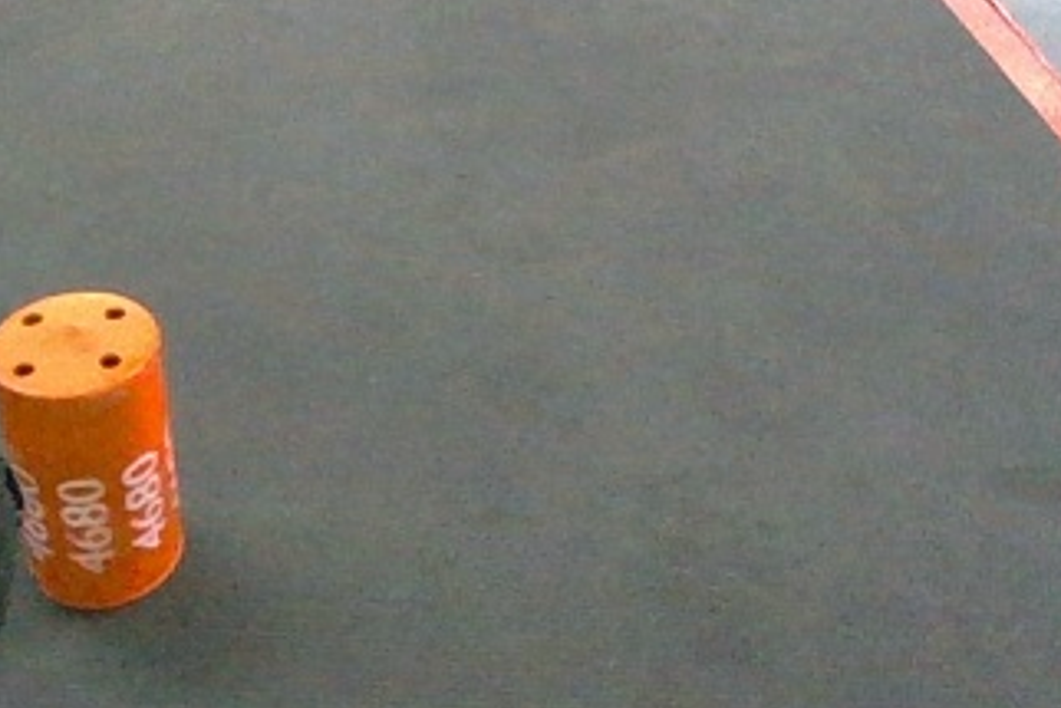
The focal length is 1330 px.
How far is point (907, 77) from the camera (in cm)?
71.8
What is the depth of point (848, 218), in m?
0.581
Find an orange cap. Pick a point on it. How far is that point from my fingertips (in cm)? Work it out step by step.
Where the fingertips would meet: pixel (504, 529), depth: about 10.1 cm
Orange cap: pixel (90, 452), depth: about 34.6 cm
Ahead = object depth - fingertip depth = 34.6 - 10.1 = 24.5 cm
Right of the fingertips: about -8.6 cm
Down from the fingertips: about 3.5 cm
Straight-line distance = sqrt(ahead^2 + right^2 + down^2) = sqrt(24.5^2 + (-8.6)^2 + 3.5^2) = 26.2 cm
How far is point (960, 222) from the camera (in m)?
0.583
